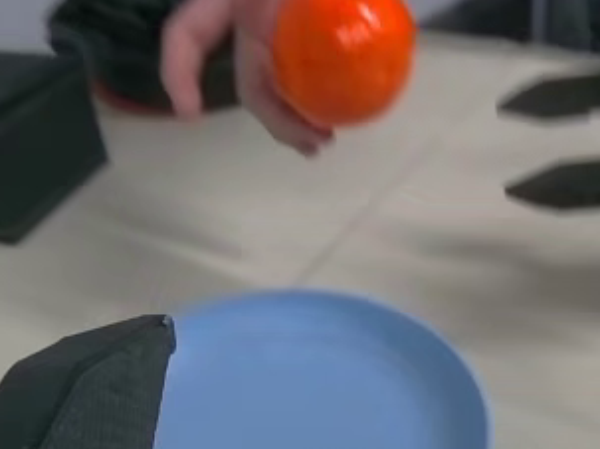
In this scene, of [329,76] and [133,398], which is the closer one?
[133,398]

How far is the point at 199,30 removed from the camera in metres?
0.403

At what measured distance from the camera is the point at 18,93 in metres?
0.527

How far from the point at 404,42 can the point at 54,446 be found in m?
0.319

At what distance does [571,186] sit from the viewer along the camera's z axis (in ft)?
1.177

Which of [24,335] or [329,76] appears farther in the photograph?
[24,335]

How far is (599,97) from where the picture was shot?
409 millimetres

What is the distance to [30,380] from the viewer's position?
0.077m

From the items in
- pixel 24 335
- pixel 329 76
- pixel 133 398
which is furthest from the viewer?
pixel 24 335

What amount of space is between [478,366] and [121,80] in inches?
16.88

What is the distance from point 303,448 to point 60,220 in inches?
11.22

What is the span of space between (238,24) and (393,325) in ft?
0.567

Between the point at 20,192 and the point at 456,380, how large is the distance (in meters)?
0.321

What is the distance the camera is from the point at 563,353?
1.265 ft

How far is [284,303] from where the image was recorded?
0.411 m

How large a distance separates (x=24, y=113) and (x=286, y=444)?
29.8cm

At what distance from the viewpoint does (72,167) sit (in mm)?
577

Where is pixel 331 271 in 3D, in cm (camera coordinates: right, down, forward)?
(2.0, 2.9, 46.7)

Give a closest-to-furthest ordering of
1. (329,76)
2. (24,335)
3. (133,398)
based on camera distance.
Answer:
1. (133,398)
2. (329,76)
3. (24,335)

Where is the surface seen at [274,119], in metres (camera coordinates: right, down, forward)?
(-0.012, -0.052, 0.397)

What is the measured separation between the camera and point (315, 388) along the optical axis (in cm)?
37.5

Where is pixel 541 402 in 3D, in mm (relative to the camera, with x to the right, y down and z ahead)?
(115, 84, 356)
